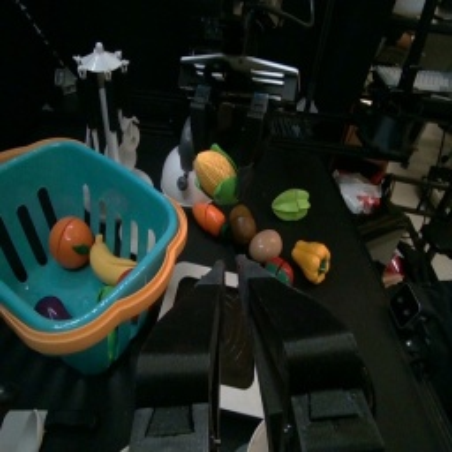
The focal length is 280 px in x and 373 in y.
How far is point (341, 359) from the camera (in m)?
0.07
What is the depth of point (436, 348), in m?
0.39
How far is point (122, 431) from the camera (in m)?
0.30
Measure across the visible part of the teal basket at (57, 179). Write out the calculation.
True size ≈ 19.4 cm
Edges: (23, 340), (112, 161)
Size in pixels = √((112 − 23)² + (340 − 161)²) = 200 px
